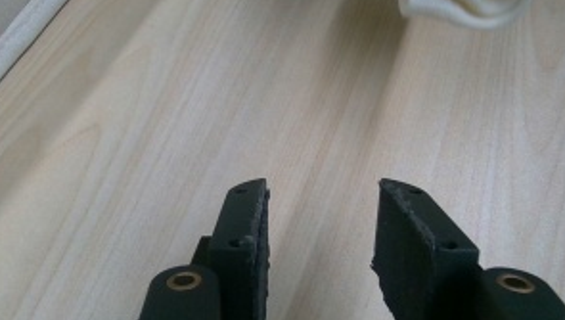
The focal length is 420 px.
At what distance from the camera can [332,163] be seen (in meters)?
0.161

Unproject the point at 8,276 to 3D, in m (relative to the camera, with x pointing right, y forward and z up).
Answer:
(-0.093, 0.139, -0.040)

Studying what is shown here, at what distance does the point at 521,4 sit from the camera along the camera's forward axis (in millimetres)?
117

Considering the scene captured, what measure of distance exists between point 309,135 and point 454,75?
71mm

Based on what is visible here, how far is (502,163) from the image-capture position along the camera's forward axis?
0.164 meters

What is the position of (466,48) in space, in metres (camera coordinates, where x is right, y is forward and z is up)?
(0.083, 0.189, 0.050)

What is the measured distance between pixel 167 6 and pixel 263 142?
0.271 ft

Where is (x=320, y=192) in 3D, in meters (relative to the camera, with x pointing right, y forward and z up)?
(0.014, 0.156, -0.012)

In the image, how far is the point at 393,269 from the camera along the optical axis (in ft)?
0.294

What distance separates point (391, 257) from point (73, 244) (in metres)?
0.111

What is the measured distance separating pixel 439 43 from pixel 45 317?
0.190 meters

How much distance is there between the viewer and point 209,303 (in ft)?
0.207

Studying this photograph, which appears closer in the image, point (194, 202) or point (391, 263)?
point (391, 263)

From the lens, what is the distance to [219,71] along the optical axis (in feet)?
0.586

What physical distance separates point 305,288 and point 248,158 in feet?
0.176

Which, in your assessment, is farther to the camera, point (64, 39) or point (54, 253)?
point (64, 39)

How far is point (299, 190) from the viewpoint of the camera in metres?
0.156

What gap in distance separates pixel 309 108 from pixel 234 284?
0.358 ft

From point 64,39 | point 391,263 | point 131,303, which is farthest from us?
point 64,39

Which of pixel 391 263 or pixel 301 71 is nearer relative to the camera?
pixel 391 263

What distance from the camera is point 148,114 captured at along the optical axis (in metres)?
0.168

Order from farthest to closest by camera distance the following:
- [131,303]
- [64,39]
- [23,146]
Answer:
[64,39] > [23,146] > [131,303]

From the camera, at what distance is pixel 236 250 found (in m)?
0.073
